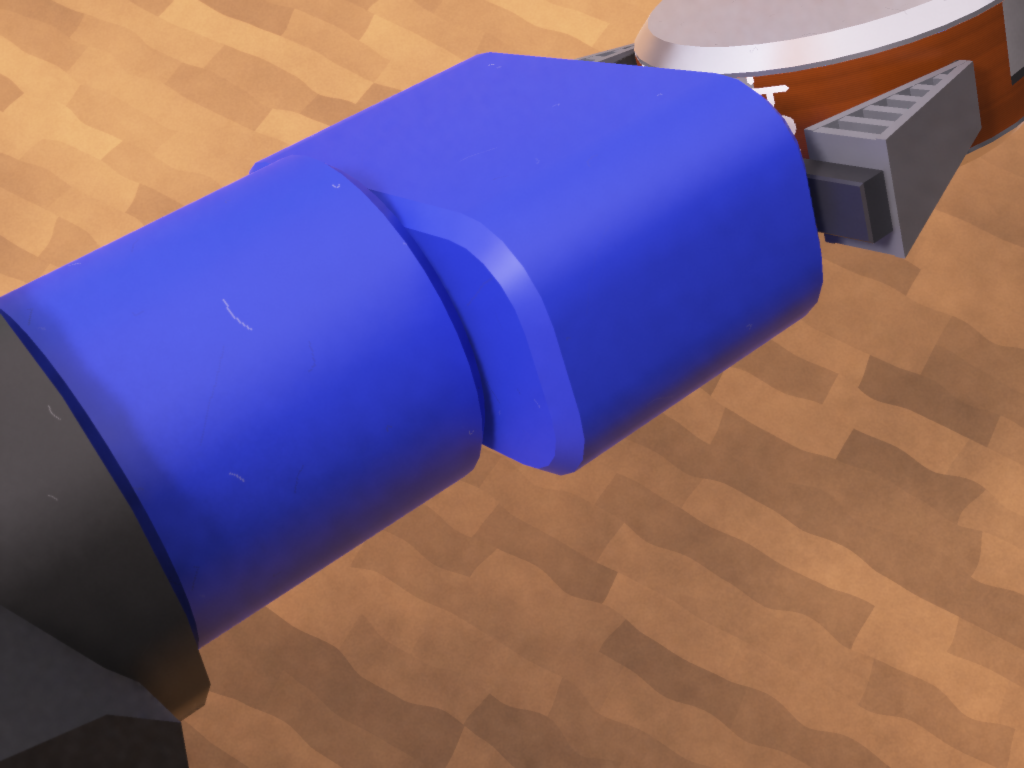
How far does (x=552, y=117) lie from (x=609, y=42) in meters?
0.263

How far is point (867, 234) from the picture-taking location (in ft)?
0.772

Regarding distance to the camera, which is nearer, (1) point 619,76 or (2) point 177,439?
(2) point 177,439

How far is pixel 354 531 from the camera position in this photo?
0.752 feet

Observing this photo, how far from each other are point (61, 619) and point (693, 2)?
0.197 m

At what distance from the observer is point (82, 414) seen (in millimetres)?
199

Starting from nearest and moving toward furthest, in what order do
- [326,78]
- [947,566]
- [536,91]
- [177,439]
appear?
[177,439] → [536,91] → [947,566] → [326,78]

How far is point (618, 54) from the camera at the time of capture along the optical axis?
1.068 ft

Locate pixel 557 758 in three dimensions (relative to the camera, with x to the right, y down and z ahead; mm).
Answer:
(13, 103, 384)

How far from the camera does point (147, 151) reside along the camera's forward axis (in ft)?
1.565

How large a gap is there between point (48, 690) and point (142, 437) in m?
0.041

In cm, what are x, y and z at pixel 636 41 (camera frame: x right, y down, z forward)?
(2.8, -7.6, 30.8)

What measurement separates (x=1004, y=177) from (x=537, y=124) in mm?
276

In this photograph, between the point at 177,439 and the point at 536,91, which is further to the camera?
the point at 536,91

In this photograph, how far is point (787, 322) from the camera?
246 millimetres

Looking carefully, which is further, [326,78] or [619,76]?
[326,78]

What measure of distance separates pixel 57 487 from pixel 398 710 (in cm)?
21.9

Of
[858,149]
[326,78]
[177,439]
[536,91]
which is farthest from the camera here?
[326,78]

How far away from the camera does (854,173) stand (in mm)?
235

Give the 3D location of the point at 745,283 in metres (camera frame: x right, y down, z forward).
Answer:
(0.039, -0.017, 0.233)

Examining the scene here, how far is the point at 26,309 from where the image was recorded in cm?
21.1

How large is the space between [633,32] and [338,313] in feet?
1.022

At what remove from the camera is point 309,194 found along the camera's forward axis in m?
0.226
